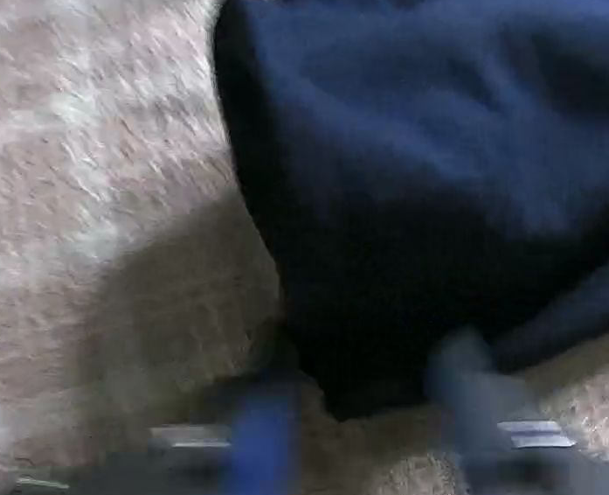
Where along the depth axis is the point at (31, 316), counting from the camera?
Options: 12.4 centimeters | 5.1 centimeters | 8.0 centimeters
12.4 centimeters
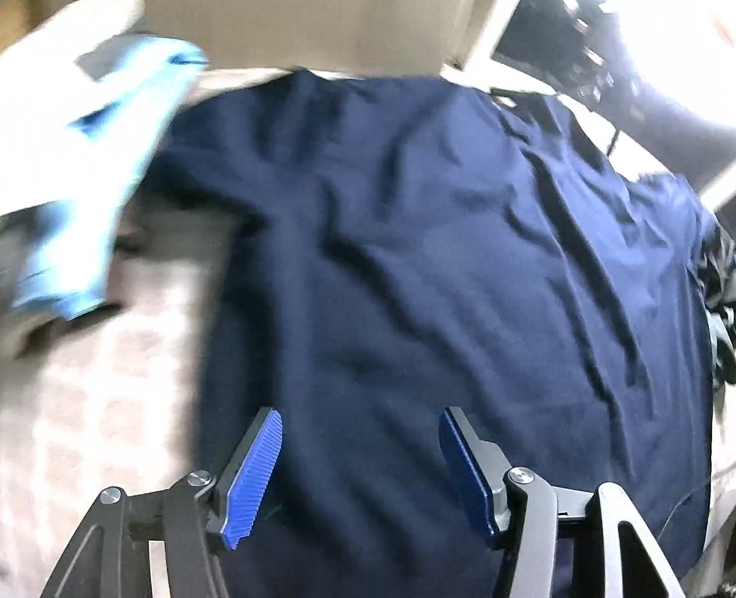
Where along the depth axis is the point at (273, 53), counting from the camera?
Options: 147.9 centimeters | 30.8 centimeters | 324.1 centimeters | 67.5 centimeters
30.8 centimeters
